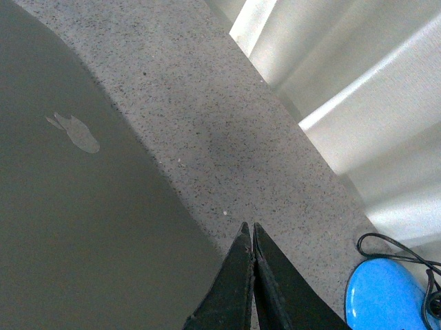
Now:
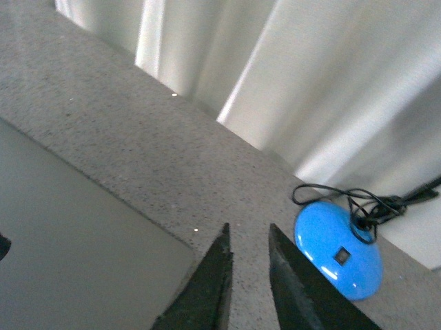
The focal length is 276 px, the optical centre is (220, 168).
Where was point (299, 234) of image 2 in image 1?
[352, 290]
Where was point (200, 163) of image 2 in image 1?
[267, 171]
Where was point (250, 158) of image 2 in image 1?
[323, 181]
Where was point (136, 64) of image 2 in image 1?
[230, 34]
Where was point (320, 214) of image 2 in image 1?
[383, 274]
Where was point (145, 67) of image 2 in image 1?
[240, 40]
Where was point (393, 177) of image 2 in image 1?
out of view
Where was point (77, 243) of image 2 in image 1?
[114, 226]
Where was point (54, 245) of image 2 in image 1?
[91, 222]
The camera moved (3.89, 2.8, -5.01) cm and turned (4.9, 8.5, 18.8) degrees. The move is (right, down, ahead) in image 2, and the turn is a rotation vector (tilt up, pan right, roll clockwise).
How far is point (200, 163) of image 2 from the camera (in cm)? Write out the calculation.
Same point in image 1: (267, 171)
Lens distortion: small
With the camera's turn undone = (267, 171) rotated by (-4.9, -8.5, -18.8) degrees = (229, 186)
Shift in x = 229 - 200 = 29 px
Pixels from centre = 229 - 220 = 9 px
Depth = (focal length × move right - pixels from centre × move ahead) / shift = (276 × 3.89 - 9 × (-5.01)) / 29 = (1073.64 - (-45.09)) / 29 = 1118.73 / 29 = 38.6 cm
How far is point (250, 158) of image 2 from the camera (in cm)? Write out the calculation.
Same point in image 1: (323, 181)
Lens distortion: small
With the camera's turn undone = (323, 181) rotated by (-4.9, -8.5, -18.8) degrees = (282, 177)
Shift in x = 282 - 250 = 32 px
Pixels from centre = 282 - 220 = 62 px
Depth = (focal length × move right - pixels from centre × move ahead) / shift = (276 × 3.89 - 62 × (-5.01)) / 32 = (1073.64 - (-310.62)) / 32 = 1384.26 / 32 = 43.3 cm
